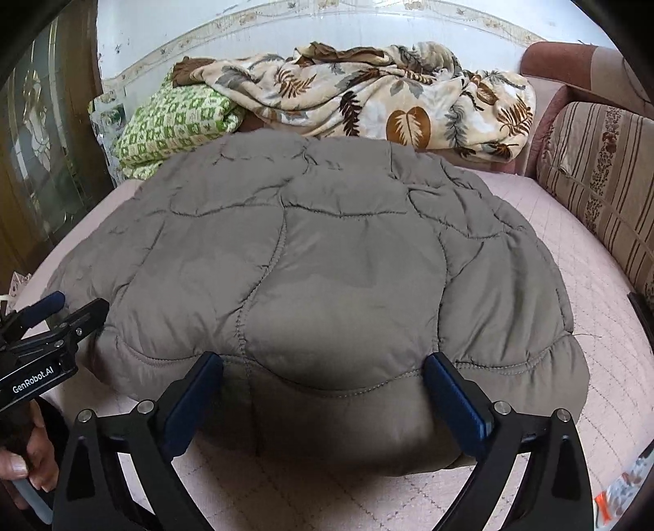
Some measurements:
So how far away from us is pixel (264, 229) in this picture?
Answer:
13.4 centimetres
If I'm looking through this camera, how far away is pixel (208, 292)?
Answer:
11.3 centimetres
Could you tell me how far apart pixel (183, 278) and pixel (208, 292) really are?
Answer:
2.0 centimetres
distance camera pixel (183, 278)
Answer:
11.8 centimetres
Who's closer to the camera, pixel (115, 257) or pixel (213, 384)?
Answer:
pixel (213, 384)
